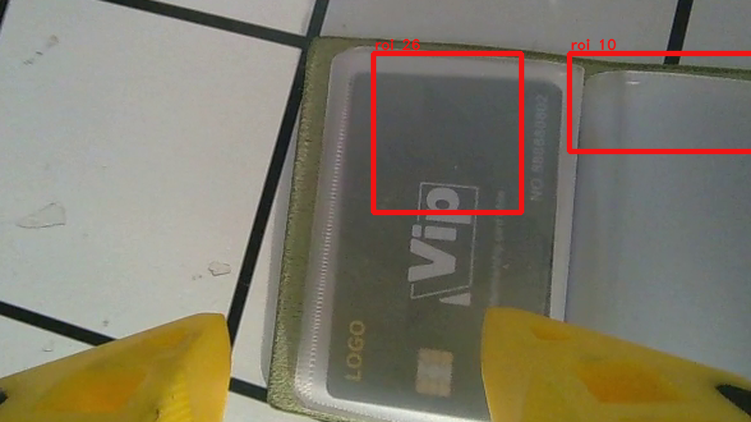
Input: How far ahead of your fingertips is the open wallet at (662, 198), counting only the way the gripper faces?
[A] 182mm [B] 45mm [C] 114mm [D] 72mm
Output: [B] 45mm
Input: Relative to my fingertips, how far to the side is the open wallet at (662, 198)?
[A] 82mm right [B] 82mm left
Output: [A] 82mm right
